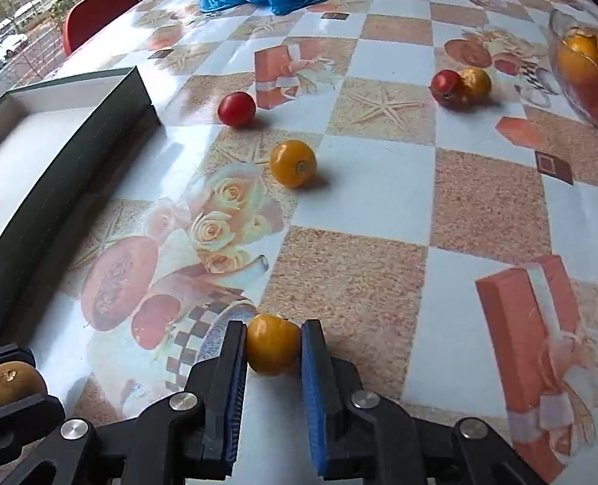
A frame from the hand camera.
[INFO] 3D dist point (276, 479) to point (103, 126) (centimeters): 22.4
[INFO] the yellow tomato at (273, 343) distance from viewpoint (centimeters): 11.1
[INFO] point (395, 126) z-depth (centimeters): 19.8
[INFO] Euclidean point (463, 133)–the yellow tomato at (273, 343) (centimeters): 16.2
